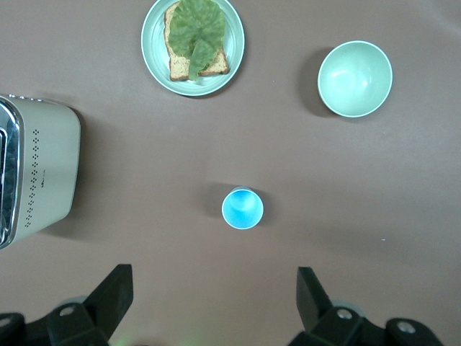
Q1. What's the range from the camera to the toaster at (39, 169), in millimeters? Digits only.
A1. 467

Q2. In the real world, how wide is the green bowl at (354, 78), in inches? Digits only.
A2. 5.4

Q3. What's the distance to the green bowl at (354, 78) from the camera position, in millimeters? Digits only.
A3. 545

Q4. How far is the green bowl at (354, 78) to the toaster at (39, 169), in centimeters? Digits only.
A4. 59.9

